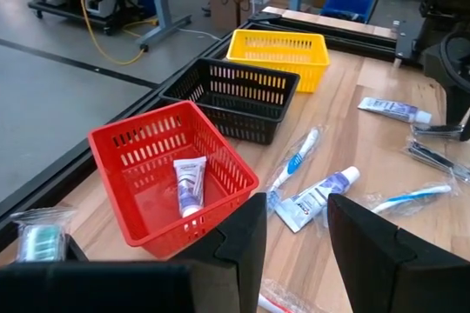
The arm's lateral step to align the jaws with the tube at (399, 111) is 172 mm right.
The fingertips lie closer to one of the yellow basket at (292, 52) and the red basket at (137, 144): the red basket.
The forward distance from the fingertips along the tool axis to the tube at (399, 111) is 313 mm.
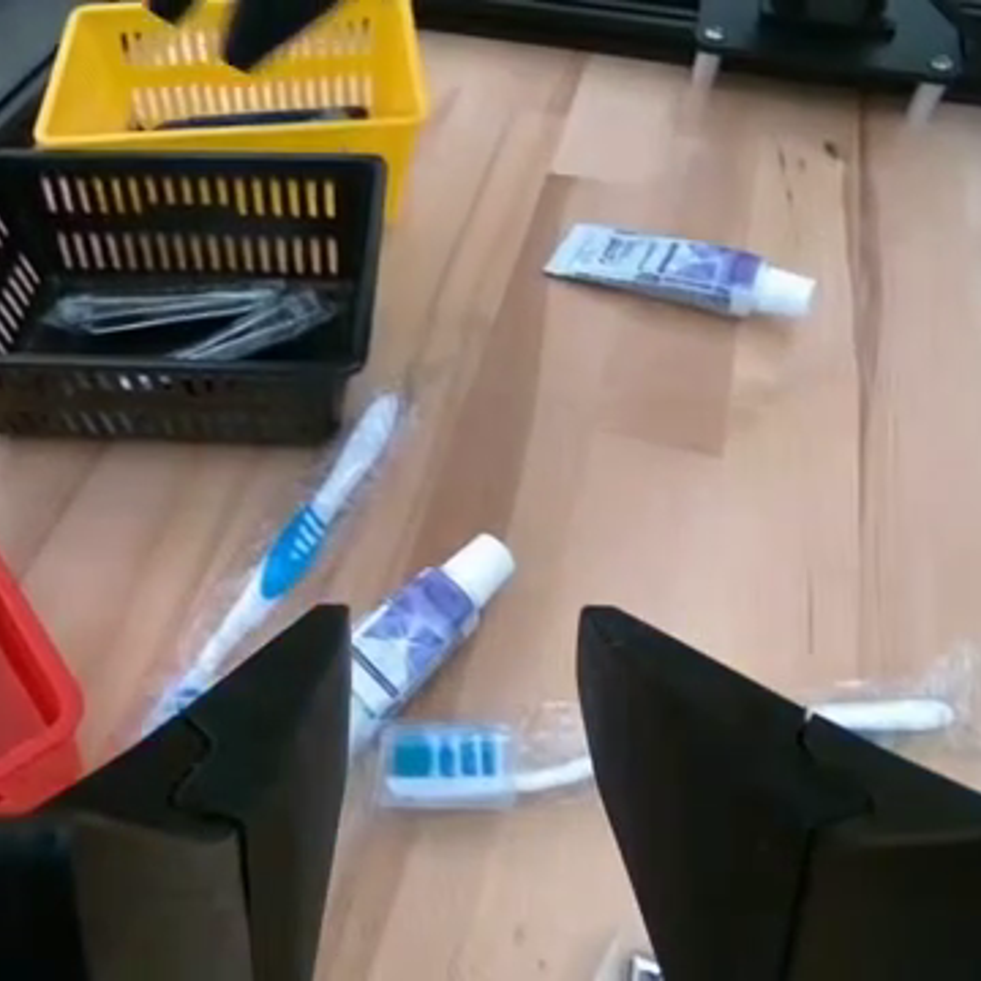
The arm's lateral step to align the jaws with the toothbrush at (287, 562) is 42 mm left.
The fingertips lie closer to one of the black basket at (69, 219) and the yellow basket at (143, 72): the black basket.
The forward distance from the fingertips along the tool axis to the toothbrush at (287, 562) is 153 mm.
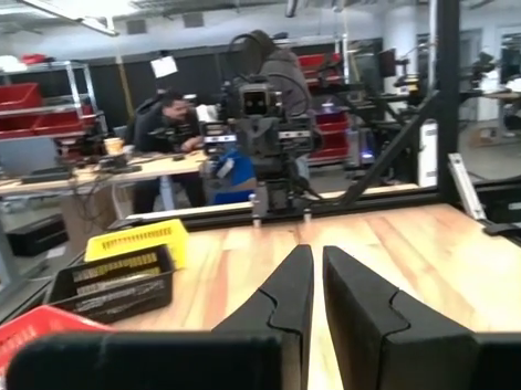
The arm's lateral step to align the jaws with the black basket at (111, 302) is 227 mm left.
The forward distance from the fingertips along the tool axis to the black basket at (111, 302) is 276 mm.
